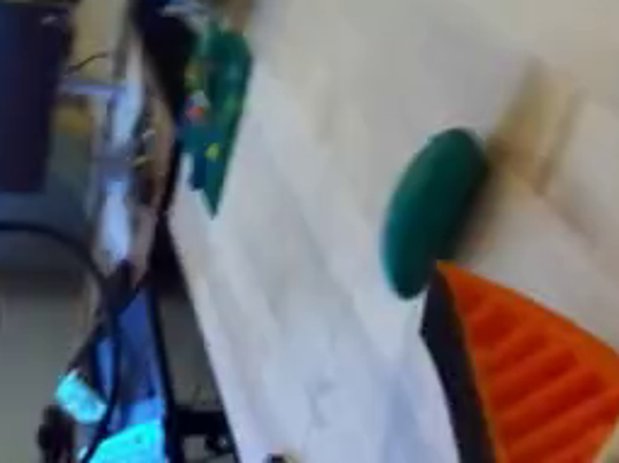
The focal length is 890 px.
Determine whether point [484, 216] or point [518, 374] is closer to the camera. Point [518, 374] is closest.
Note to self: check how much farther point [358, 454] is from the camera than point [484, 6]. That's about 0.085m.
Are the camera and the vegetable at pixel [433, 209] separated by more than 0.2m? yes
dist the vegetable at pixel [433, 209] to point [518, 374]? They're about 0.240m apart.
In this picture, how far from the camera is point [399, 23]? It's 0.521m away.
